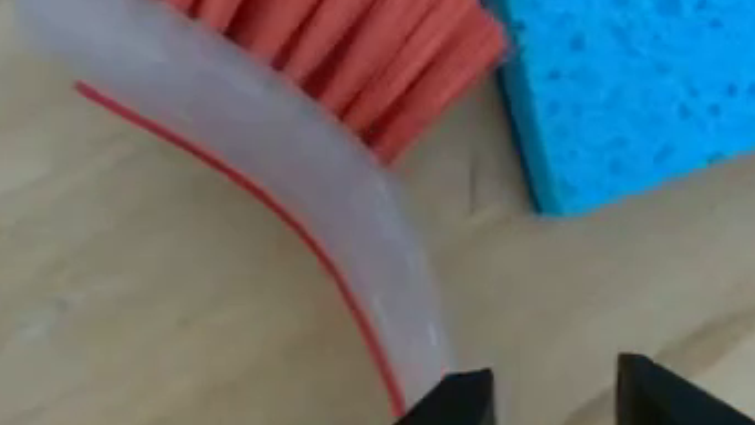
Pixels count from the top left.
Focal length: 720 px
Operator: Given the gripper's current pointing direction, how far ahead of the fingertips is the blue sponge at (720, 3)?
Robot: ~1.7 in
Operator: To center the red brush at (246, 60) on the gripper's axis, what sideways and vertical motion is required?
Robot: 1.7 in to the left, then 1.8 in up
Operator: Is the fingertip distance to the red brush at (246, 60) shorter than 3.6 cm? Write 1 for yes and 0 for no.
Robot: 0
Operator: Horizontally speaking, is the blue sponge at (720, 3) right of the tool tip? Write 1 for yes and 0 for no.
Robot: 1
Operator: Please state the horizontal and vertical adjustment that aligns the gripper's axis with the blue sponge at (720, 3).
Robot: 1.3 in to the right, then 2.1 in up
